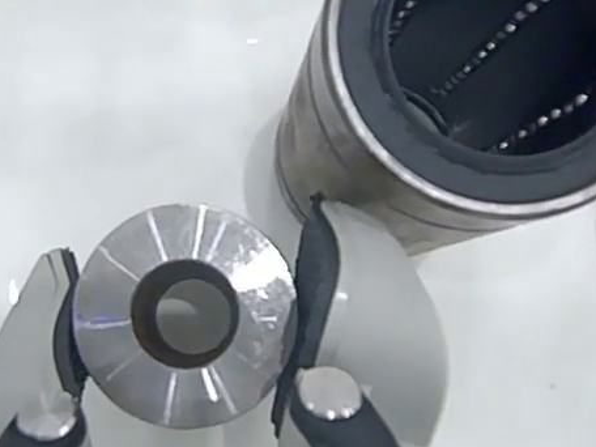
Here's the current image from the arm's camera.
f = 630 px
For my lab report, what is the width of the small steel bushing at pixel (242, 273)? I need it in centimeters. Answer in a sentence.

A grasp on the small steel bushing at pixel (242, 273) requires a jaw opening of about 3.7 cm.

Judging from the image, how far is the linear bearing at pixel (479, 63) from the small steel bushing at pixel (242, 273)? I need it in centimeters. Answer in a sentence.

A straight line from the linear bearing at pixel (479, 63) to the small steel bushing at pixel (242, 273) would be 6.4 cm long.

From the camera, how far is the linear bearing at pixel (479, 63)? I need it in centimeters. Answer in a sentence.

In camera coordinates, the linear bearing at pixel (479, 63) has a depth of 12.0 cm.

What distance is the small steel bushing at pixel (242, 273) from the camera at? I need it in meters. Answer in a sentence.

The camera sees the small steel bushing at pixel (242, 273) at a depth of 0.106 m.

